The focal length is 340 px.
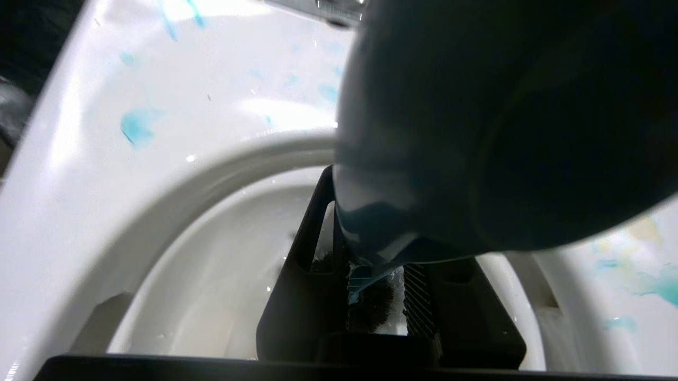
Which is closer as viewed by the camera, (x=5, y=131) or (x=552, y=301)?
(x=552, y=301)

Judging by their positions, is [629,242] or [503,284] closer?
[629,242]

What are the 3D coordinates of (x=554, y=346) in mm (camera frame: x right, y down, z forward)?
(135, 100, 212)

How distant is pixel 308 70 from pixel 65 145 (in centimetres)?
13.0

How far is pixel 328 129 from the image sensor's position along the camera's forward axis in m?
0.182

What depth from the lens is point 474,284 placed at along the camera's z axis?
0.273 feet

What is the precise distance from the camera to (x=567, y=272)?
7.11 inches

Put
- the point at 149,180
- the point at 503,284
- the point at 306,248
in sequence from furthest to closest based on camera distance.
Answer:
the point at 503,284 → the point at 149,180 → the point at 306,248

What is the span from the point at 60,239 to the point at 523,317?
0.282m

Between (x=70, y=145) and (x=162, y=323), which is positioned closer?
(x=70, y=145)

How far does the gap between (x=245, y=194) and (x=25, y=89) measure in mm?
316

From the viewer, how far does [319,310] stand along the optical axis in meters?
0.075

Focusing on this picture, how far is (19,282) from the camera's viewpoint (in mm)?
160

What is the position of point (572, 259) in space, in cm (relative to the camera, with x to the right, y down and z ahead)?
(12.2, 3.7, 17.7)

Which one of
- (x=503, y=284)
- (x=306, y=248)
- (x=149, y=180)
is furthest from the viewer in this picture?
(x=503, y=284)

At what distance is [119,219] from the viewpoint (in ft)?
0.550

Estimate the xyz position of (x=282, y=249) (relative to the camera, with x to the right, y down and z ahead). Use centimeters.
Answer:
(-5.2, 5.3, 29.7)

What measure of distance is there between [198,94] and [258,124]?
36mm

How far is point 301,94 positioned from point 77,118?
11.6 centimetres

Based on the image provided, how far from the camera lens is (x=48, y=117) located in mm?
173

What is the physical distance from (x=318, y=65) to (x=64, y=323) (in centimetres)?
18.3

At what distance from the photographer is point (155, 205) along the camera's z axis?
0.569 feet

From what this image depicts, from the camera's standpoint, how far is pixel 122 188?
170 mm
